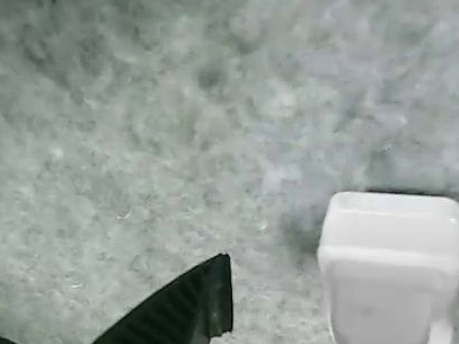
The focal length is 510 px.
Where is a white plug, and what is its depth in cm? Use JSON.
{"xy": [393, 261], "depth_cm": 10.4}
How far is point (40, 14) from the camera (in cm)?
10.9
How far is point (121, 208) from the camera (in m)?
0.144
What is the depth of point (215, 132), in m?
0.119
